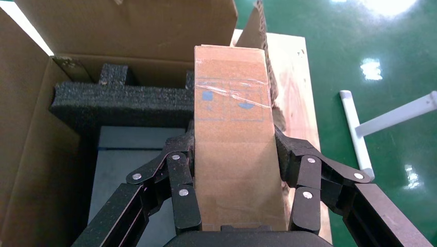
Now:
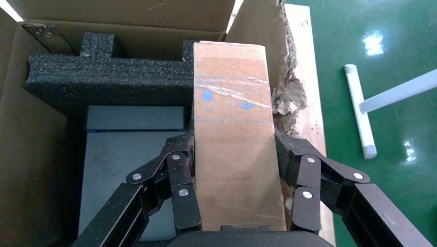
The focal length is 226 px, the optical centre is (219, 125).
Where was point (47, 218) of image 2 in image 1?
[57, 228]
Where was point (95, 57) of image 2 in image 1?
[110, 85]
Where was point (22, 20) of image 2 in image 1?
[53, 54]
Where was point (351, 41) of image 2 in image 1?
[346, 69]
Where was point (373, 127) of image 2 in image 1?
[370, 150]
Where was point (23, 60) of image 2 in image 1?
[51, 87]
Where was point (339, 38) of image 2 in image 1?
[334, 66]
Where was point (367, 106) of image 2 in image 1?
[363, 130]
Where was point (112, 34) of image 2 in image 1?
[126, 65]
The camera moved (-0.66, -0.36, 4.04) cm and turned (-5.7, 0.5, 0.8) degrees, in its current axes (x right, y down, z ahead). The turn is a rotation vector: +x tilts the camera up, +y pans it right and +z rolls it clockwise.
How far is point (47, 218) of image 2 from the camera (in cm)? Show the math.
Same point in image 1: (57, 228)
Lens distortion: small
Corrected for the turn = (57, 228) rotated by (5.7, -0.5, -0.8) degrees = (62, 205)
Shift in x = 62 - 47 = 15 px
Pixels from centre = 62 - 219 = -157 px
Depth = (focal length · move right - pixels from centre · move ahead) / shift = (226 · (-0.66) - (-157) · 4.04) / 15 = (-149.16 - (-634.28)) / 15 = 485.12 / 15 = 32.3 cm
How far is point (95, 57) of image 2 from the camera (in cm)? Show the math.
Same point in image 1: (110, 85)
Lens distortion: small
Corrected for the turn = (110, 85) rotated by (5.7, -0.5, -0.8) degrees = (104, 63)
Shift in x = 104 - 95 = 9 px, too small to triangulate
Depth ≈ 29.2 cm
